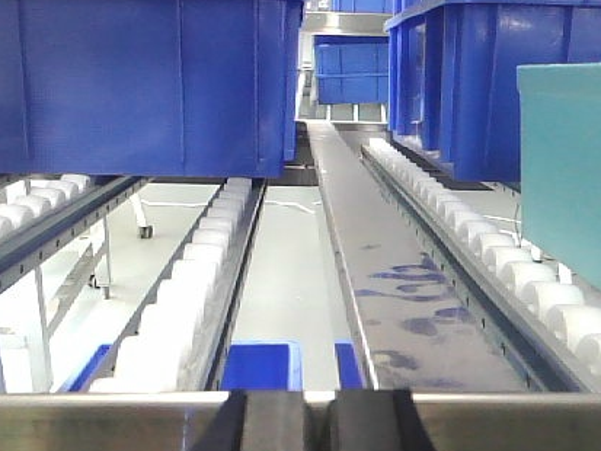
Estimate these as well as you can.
A straight line from the white roller track located at x=542, y=298 to the spot at x=575, y=351 would be five centimetres long.
Relative to the camera, the white roller track located at x=542, y=298 sits at a depth of thirty-four centimetres.
The Euclidean distance from the spot at x=50, y=5 to the spot at x=88, y=86 measures seven centimetres.
The camera sees the spot at x=379, y=284 at a depth of thirty-five centimetres.
The camera is separated from the spot at x=16, y=245 by forty-six centimetres.
Taking depth into account, the spot at x=536, y=57 and the spot at x=379, y=284 are thirty-seven centimetres apart.
The estimated depth of the spot at x=575, y=351 from the camera is twenty-nine centimetres.
The distance of the spot at x=582, y=314 from the spot at x=16, y=245 is about thirty-four centimetres.
